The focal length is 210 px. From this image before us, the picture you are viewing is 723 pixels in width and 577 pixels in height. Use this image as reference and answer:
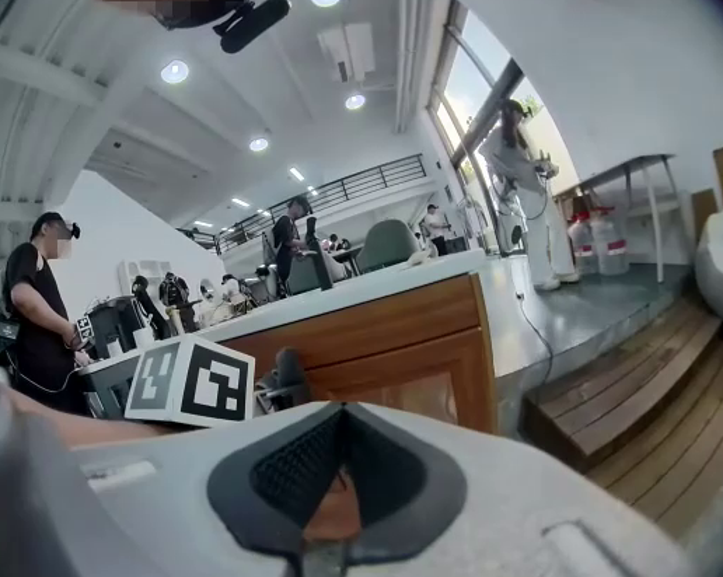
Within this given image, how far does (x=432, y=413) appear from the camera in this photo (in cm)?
29.4

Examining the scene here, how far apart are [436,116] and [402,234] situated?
17.939 ft

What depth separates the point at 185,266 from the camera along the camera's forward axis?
11.422 ft

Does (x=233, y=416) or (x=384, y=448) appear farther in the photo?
(x=233, y=416)

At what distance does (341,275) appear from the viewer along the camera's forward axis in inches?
66.47

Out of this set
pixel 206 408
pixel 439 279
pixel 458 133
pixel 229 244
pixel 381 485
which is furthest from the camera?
pixel 229 244

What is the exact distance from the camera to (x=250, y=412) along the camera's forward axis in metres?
0.135

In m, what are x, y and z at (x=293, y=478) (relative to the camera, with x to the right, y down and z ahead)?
(-0.026, 0.074, 0.063)

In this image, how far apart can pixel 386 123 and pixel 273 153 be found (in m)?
3.298

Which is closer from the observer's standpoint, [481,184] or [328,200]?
[481,184]

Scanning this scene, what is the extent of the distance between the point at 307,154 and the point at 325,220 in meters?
1.981

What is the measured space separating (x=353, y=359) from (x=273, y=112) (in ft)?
20.466

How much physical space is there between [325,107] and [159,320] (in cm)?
599.7

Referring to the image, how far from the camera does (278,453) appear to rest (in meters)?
0.059

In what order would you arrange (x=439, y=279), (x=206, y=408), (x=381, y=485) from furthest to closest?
(x=439, y=279) > (x=206, y=408) > (x=381, y=485)

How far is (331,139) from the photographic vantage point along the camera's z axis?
5.280m

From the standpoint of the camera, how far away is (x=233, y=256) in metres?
5.608

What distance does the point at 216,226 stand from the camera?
5712mm

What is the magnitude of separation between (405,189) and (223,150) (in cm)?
511.0

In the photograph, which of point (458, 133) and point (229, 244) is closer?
point (458, 133)

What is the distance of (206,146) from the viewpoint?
3976 millimetres

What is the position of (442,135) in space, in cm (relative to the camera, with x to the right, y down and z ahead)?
(211.8, -396.2, 472.8)

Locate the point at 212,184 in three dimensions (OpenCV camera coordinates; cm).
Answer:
(-422.5, -308.0, 496.8)
